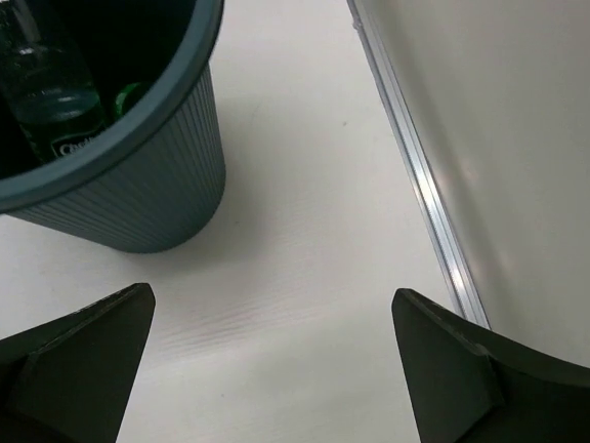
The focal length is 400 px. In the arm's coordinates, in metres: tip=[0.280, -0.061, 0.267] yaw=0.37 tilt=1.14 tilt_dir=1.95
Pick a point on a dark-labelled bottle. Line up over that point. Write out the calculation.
Dark-labelled bottle: pixel (35, 61)
Spot straight below the gripper: (283, 334)
Error right in the picture ≈ -0.181 m
Error up in the picture ≈ 0.184 m
Picture right, in the arm's axes = (cos(yaw), sin(yaw)) = (cos(0.37), sin(0.37)) = (0.932, 0.362)
Picture up, in the arm's axes = (-sin(yaw), cos(yaw)) = (-0.362, 0.932)
Move = error right · picture right + error up · picture up = -0.181 · (0.932, 0.362) + 0.184 · (-0.362, 0.932) = (-0.235, 0.106) m
New position = tip + move = (0.280, -0.061) + (-0.235, 0.106) = (0.045, 0.045) m
Length of the move = √((-0.235)² + 0.106²) = 0.258 m
Already lined up (within 0.02 m)? 0.258 ≥ 0.02, so no
